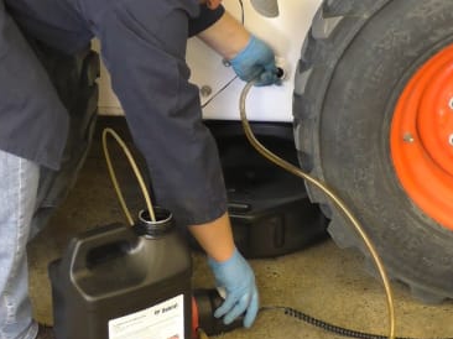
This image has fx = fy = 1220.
the blue latex glove at column 235, row 288_width = 9 centimetres
lens-to-jug handle at column 97, row 241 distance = 240 centimetres
distant one of the black tire at column 79, row 131, the white label on jug at column 146, row 337 = The black tire
